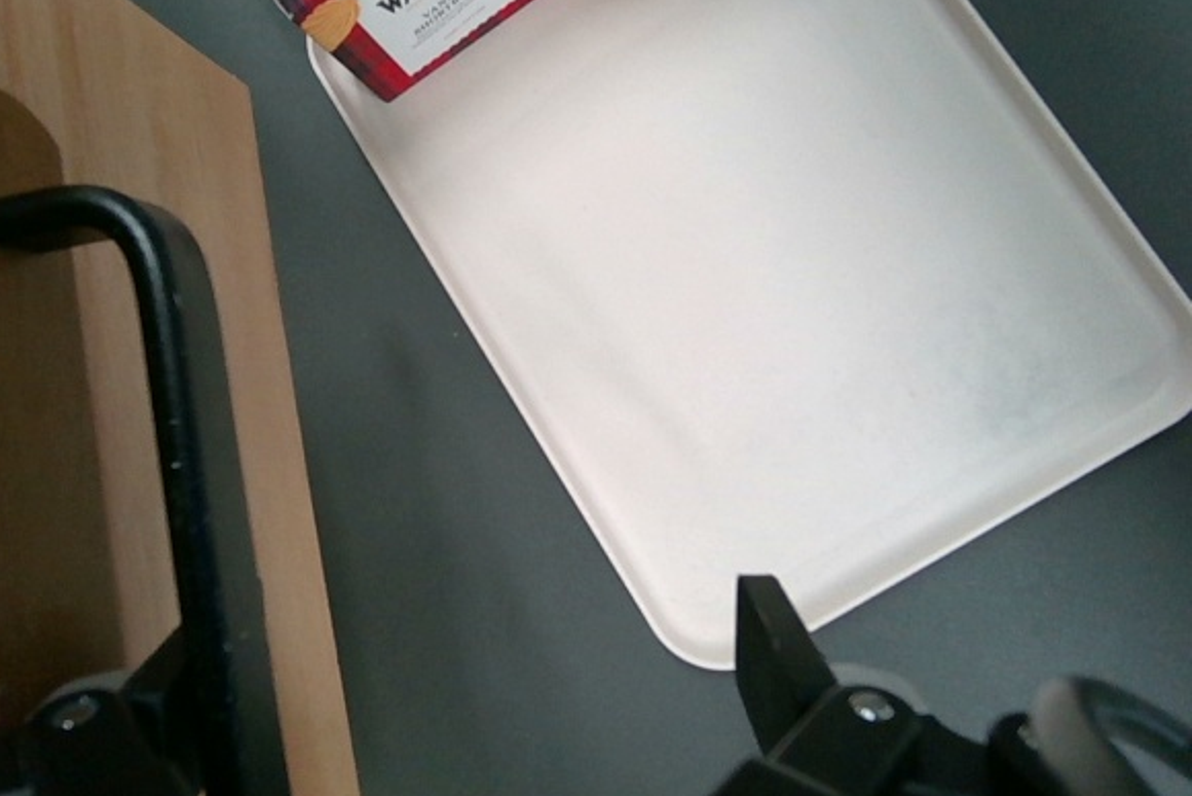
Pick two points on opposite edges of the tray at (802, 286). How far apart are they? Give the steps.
Actual size ≈ 27.1 cm
Edges: (505, 382), (1017, 72)
Size in pixels = √((1017 - 505)² + (382 - 72)²) = 599 px
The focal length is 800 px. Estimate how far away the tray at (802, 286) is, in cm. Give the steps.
Distance from the camera = focal length · actual size / size in pixels = 800 · 27.1 / 599 = 36.2 cm
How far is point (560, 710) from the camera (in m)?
0.375
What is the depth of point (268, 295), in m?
0.253
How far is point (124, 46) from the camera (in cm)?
20.6
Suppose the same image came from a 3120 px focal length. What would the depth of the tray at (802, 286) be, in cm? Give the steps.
Distance from the camera = focal length · actual size / size in pixels = 3120 · 27.1 / 599 = 141.2 cm
